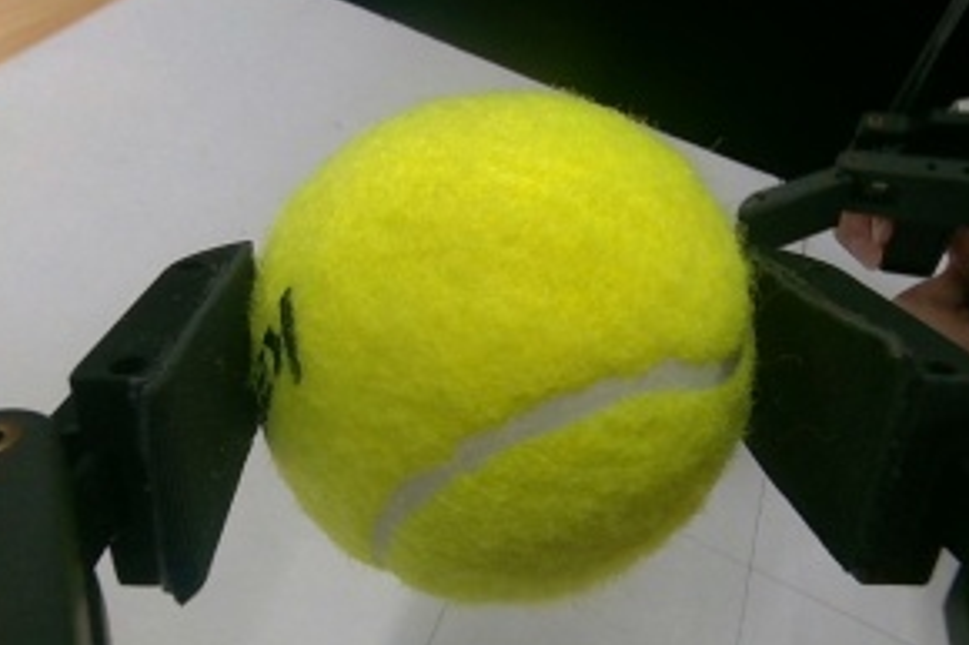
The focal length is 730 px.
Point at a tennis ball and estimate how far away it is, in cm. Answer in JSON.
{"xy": [502, 305], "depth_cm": 7.6}
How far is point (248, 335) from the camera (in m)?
0.102
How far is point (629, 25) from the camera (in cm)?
93.1
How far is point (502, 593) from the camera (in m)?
0.089
